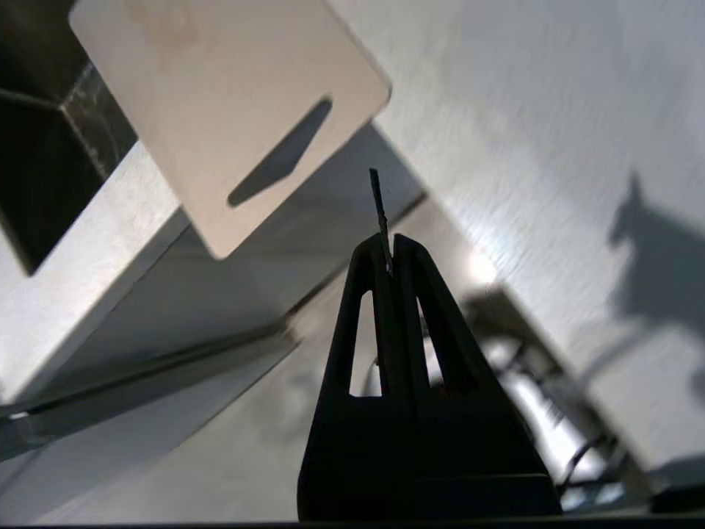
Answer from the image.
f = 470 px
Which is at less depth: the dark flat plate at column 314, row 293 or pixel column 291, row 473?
I don't see a dark flat plate.
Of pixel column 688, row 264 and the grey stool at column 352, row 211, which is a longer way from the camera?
I can't answer that: there isn't a grey stool in the photo.
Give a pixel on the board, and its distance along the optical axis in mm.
column 219, row 103, 488 mm
